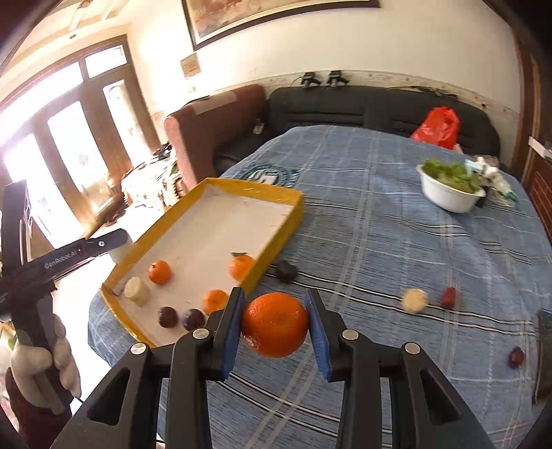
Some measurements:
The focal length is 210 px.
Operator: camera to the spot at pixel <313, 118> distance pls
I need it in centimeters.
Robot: Its depth is about 137.8 cm.
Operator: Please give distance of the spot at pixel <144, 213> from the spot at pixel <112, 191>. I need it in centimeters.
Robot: About 98.6 cm, straight-line.
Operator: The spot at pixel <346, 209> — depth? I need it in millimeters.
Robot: Around 351 mm.
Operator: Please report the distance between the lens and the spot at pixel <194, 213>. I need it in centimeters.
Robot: About 40.8 cm from the camera.
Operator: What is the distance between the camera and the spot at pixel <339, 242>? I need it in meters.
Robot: The camera is 0.306 m from the spot at pixel <339, 242>.
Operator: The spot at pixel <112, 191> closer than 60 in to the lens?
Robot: Nope.
